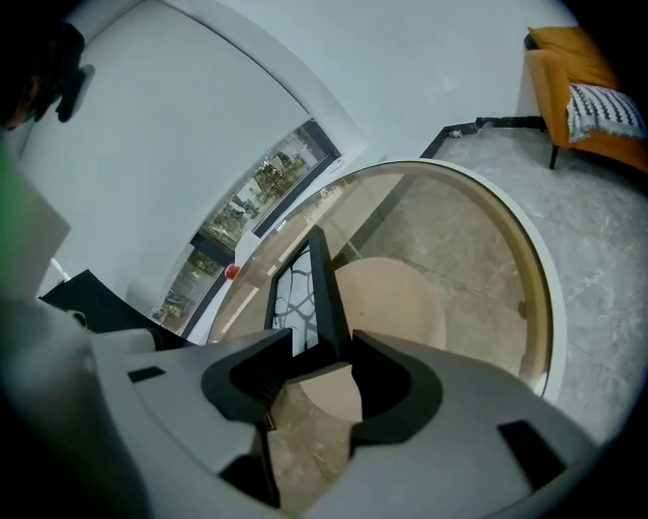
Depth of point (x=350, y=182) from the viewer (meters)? Its depth is about 0.350 m.
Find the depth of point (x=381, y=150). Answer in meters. 0.683 m from the camera.
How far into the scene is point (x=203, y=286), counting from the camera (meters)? 0.873 m from the camera.
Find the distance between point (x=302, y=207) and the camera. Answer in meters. About 0.458 m from the camera.
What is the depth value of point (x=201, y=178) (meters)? Roughly 0.545 m from the viewpoint.
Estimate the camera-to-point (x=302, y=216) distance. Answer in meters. Close to 0.457 m.
